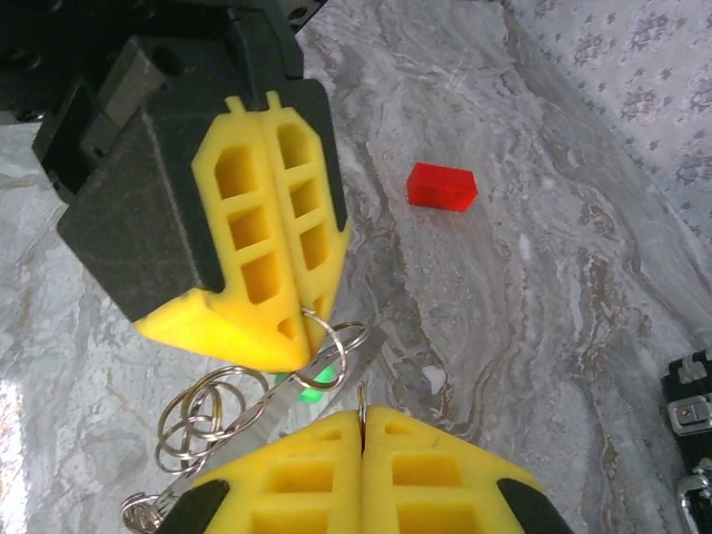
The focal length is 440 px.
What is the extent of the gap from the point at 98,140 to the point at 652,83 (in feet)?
2.21

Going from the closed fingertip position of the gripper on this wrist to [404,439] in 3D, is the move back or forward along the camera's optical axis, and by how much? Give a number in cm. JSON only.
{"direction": "back", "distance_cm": 1.8}

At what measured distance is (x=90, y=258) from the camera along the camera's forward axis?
102 mm

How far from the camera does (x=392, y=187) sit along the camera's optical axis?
429mm

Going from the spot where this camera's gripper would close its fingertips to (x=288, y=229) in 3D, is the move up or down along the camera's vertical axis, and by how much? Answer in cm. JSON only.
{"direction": "up", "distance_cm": 4.4}

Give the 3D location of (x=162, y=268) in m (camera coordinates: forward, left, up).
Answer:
(0.087, 0.039, 0.000)

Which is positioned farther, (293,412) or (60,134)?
(293,412)

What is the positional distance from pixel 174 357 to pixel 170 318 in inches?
8.84

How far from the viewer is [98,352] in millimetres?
284

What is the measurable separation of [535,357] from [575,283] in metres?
0.10

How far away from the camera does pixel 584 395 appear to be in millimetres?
362

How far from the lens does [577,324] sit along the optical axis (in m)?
0.40

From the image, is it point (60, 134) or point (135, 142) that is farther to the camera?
point (60, 134)

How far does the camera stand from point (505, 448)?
1.053 ft

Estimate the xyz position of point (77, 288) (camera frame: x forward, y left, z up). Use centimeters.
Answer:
(30.1, 19.6, -1.5)

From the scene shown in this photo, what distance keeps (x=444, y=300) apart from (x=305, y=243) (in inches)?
10.94

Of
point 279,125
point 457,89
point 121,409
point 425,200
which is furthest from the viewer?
point 457,89

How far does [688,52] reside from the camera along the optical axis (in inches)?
20.44

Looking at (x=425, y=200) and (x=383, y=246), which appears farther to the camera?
(x=425, y=200)

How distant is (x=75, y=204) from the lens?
9.6 centimetres

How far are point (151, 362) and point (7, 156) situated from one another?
212 millimetres

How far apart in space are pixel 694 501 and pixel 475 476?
377 mm

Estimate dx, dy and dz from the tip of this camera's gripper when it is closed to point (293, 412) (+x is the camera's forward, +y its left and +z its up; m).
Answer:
(0.203, 0.045, -0.063)

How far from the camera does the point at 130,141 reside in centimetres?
7.7

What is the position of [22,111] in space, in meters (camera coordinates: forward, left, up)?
(0.092, 0.071, 0.033)

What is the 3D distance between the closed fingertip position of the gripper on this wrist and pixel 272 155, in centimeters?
6.3

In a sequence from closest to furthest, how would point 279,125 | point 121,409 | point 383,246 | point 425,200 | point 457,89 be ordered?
point 279,125 < point 121,409 < point 383,246 < point 425,200 < point 457,89
